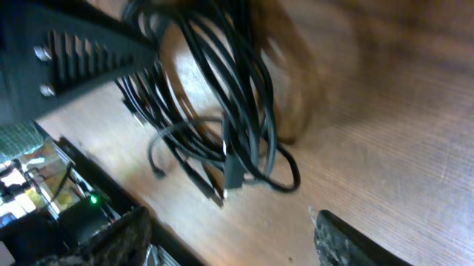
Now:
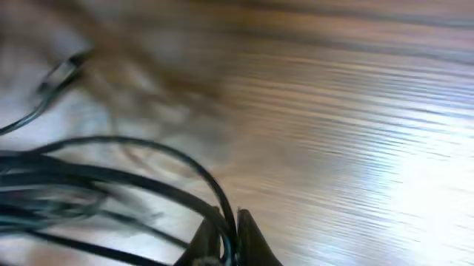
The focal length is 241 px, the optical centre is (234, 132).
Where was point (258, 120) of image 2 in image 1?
[362, 124]
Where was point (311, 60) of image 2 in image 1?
[439, 81]
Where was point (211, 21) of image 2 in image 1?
[345, 28]
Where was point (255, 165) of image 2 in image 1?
[344, 163]
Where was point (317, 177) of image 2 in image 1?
[405, 193]
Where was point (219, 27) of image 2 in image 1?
[351, 34]
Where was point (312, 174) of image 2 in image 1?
[401, 188]
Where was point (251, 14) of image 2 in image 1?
[388, 28]
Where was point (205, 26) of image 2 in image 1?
[338, 31]
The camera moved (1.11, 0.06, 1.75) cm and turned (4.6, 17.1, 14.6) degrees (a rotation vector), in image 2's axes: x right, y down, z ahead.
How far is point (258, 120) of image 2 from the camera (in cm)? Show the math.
Same point in image 1: (362, 124)
Lens distortion: small
With the camera's turn undone = (362, 124) rotated by (-4.6, -17.1, -14.6) degrees = (278, 123)
Shift in x = 278 - 258 = 20 px
Pixels from centre = 278 - 234 = 44 px
Depth = (focal length * move right - pixels from centre * move ahead) / shift = (241 * 1.11 - 44 * 1.75) / 20 = (267.51 - 77) / 20 = 190.51 / 20 = 9.5 cm
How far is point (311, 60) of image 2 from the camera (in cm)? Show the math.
Same point in image 1: (439, 81)
Lens distortion: small
With the camera's turn undone = (439, 81) rotated by (-4.6, -17.1, -14.6) degrees = (323, 75)
Shift in y = 75 - 60 = 15 px
Pixels from centre = 75 - 132 = -57 px
Depth = (focal length * move down - pixels from centre * move ahead) / shift = (241 * 0.06 - (-57) * 1.75) / 15 = (14.46 - (-99.75)) / 15 = 114.21 / 15 = 7.6 cm
